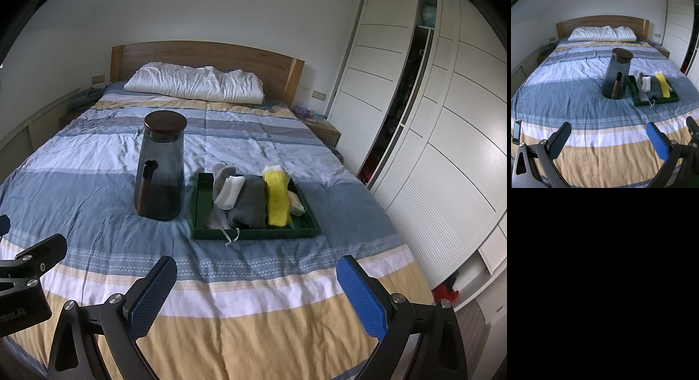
Do you think the wooden headboard seen at (601, 21) or the striped duvet seen at (566, 92) is closer to the camera? The striped duvet.
Do you think pixel (602, 24) or the white pillow seen at (602, 34) is closer to the camera? The white pillow seen at (602, 34).
Do you think pixel (655, 111) or pixel (544, 55) is closer to the camera? Pixel (655, 111).
